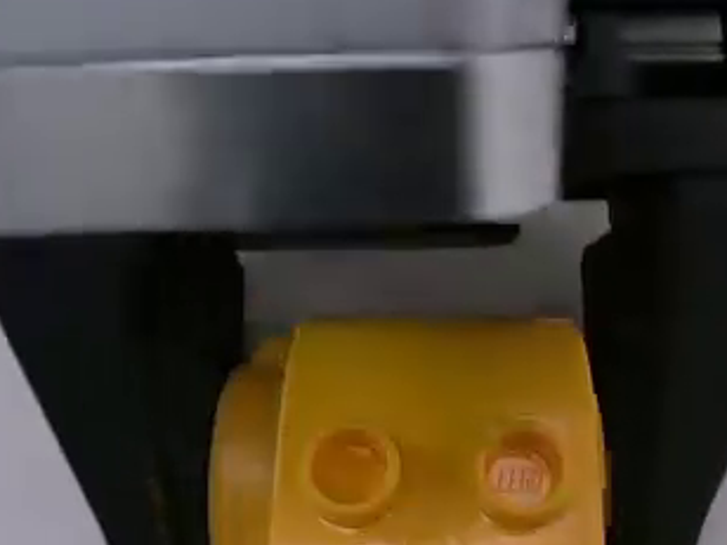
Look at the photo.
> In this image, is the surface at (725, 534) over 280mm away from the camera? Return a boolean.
false
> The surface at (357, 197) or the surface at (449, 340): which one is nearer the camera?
the surface at (357, 197)
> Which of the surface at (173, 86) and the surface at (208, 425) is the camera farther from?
the surface at (208, 425)
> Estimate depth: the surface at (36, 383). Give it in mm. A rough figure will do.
116mm
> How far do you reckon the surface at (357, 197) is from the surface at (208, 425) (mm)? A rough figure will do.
71mm
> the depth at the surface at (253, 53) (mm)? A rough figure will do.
65mm
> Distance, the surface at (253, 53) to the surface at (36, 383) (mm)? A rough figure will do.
67mm
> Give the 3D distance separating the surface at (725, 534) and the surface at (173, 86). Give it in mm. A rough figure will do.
127mm
